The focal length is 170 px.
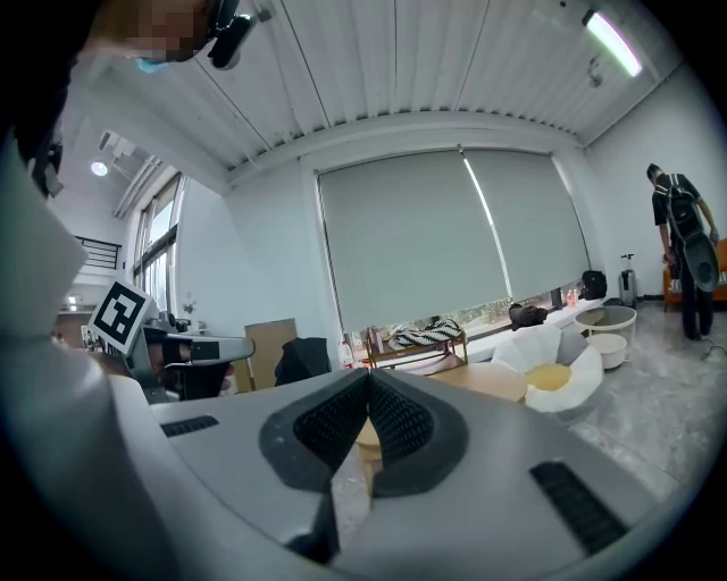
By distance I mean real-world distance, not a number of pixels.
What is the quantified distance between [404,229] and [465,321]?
4.003 ft

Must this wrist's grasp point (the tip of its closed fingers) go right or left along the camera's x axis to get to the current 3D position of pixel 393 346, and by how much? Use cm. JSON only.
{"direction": "right", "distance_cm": 19.1}

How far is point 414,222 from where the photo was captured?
1.621 metres

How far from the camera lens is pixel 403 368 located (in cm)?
131.4

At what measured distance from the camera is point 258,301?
1.564 m

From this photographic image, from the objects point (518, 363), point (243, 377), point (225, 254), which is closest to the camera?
point (518, 363)

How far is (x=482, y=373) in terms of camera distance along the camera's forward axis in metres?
0.862

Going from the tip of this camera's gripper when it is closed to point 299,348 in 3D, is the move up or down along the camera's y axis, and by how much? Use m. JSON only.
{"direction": "down", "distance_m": 0.389}

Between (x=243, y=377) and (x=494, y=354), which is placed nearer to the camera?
(x=494, y=354)

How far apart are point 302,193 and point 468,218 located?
173.6 cm

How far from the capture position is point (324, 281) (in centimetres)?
148.8

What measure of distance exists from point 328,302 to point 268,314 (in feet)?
2.121

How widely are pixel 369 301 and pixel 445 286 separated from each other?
0.746m

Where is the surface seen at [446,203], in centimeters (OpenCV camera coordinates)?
(82.0, -86.1, 159.5)

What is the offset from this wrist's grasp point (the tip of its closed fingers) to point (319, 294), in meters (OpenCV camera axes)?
(-0.421, 0.021, 1.372)

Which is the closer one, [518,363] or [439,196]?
[518,363]

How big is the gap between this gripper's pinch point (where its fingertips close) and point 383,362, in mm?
1718

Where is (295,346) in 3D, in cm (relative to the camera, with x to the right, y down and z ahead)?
(-51.6, 43.3, 113.2)

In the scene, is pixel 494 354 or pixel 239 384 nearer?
pixel 494 354

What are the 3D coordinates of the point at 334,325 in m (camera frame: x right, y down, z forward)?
(-0.304, 0.353, 1.509)

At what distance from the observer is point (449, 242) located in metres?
1.575

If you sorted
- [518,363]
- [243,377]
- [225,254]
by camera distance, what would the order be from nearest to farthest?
[518,363] → [243,377] → [225,254]

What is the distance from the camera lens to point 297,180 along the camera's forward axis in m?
1.602

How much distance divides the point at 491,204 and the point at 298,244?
2.081 metres

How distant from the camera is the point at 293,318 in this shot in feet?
4.970

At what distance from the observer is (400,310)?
1595 millimetres

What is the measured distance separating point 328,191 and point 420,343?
5.800ft
